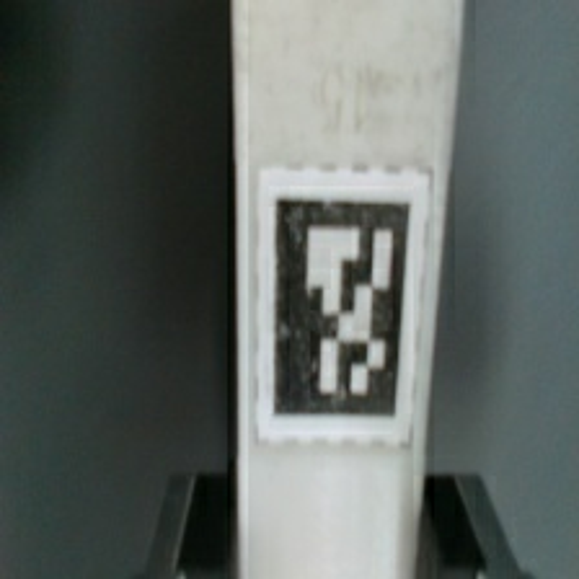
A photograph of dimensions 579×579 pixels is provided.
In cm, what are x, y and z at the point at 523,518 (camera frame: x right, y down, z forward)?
(6.9, 3.9, 12.2)

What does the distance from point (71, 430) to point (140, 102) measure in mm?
51

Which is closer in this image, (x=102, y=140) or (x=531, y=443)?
(x=102, y=140)

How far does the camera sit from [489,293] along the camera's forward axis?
0.362 feet

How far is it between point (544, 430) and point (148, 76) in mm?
120

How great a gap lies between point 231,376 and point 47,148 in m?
0.053

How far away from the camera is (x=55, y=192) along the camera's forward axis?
98 mm

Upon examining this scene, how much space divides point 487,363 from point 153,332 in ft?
0.295

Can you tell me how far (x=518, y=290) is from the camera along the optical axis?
11.1 cm

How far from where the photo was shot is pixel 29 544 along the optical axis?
0.109m

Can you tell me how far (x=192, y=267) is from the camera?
103 millimetres

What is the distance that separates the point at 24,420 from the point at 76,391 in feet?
0.045

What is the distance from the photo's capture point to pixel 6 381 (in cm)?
10.2

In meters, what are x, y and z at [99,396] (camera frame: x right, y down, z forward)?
(-0.049, 0.016, 0.104)

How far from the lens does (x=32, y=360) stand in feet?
0.333

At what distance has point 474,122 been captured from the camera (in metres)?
0.103

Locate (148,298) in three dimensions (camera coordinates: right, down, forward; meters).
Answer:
(-0.036, 0.002, 0.103)

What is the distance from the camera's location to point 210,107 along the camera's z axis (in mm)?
97

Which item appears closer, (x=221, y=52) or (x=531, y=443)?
(x=221, y=52)
